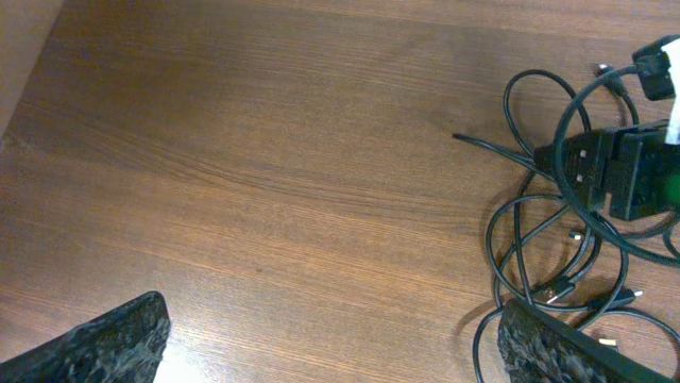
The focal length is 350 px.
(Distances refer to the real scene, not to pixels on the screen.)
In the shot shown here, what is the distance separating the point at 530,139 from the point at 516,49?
0.409ft

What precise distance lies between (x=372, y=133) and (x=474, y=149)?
12.5 centimetres

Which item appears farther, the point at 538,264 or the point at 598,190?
the point at 538,264

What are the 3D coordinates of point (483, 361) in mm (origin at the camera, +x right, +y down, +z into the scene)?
(149, 176, 357)

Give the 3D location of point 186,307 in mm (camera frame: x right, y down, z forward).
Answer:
(-184, 138, 408)

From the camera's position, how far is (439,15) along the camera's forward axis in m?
0.466

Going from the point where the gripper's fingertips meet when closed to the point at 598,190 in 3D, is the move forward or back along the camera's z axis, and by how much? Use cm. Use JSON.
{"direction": "forward", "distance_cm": 17.5}

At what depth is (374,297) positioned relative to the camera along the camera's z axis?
38.6cm

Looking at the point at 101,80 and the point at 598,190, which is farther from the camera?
the point at 101,80

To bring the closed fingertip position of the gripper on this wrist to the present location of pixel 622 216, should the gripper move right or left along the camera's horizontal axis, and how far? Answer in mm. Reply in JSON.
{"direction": "right", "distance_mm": 211}

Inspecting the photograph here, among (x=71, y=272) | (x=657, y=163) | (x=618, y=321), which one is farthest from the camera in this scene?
(x=71, y=272)

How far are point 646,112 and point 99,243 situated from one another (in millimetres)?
690

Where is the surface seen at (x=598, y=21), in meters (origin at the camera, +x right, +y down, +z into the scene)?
(0.329, -0.217, 0.435)

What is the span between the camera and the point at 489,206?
395 millimetres

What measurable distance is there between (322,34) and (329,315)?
0.371 m

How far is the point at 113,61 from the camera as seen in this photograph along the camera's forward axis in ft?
1.686

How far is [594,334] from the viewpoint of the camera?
351 millimetres

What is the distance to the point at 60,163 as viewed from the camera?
0.479 m

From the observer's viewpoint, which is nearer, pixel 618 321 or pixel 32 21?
pixel 618 321

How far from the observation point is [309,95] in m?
0.459

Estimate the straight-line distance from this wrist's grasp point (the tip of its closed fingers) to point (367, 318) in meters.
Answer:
0.306

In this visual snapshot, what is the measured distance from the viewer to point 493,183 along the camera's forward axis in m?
0.401

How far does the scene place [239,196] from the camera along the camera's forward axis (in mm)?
435

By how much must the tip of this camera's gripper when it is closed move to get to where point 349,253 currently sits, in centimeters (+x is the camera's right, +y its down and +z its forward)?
(1.0, 3.8, 30.6)

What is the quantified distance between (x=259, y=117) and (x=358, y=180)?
0.523ft

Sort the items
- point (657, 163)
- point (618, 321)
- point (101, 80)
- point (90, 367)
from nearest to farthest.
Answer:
1. point (90, 367)
2. point (657, 163)
3. point (618, 321)
4. point (101, 80)

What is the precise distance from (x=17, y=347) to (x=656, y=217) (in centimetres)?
75.8
